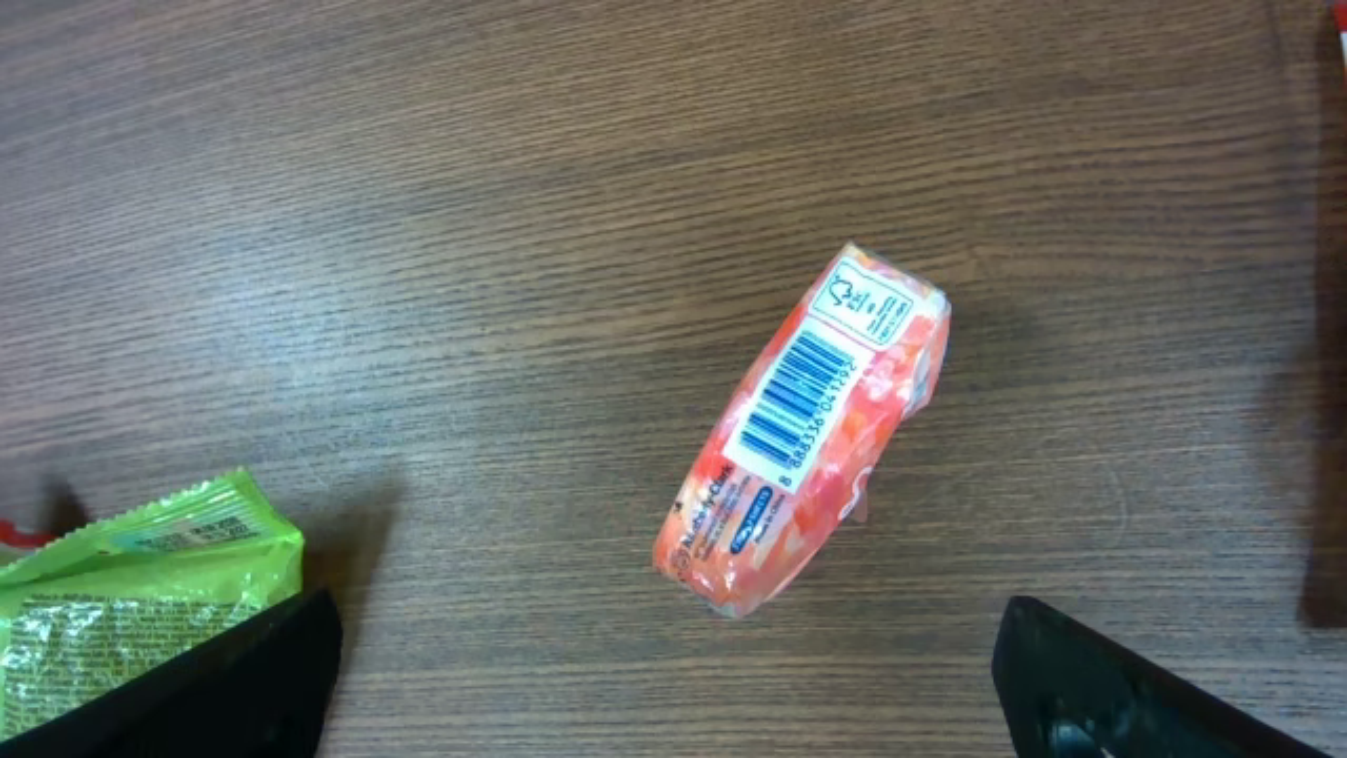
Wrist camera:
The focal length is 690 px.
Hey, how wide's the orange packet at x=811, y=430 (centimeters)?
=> 3.1 cm
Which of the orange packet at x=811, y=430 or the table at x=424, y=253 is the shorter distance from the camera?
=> the orange packet
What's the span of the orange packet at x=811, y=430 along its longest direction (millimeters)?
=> 72 mm
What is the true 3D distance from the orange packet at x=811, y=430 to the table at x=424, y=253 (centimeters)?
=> 13.5 cm
